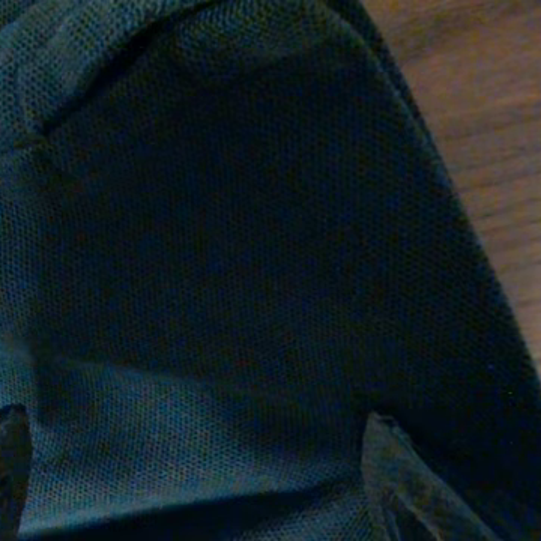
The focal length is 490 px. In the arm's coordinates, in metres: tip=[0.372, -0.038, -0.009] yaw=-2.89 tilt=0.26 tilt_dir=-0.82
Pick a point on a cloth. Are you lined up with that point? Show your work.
Cloth: at (101, 217)
Going straight down, the gripper lands at: (202, 437)
Error right in the image ≈ -0.020 m
Error up in the image ≈ 0.044 m
Image right, in the arm's axes = (cos(yaw), sin(yaw)) = (cos(-2.89), sin(-2.89)) = (-0.969, -0.249)
Image up, in the arm's axes = (-sin(yaw), cos(yaw)) = (0.249, -0.969)
Move = error right × image right + error up × image up = -0.020 × (-0.969, -0.249) + 0.044 × (0.249, -0.969) = (0.030, -0.038) m
Target = tip + move = (0.372, -0.038) + (0.030, -0.038) = (0.402, -0.076) m
Length of the move = √(0.030² + (-0.038)²) = 0.048 m
Lined up (within 0.02 m)? 0.048 ≥ 0.02, so no
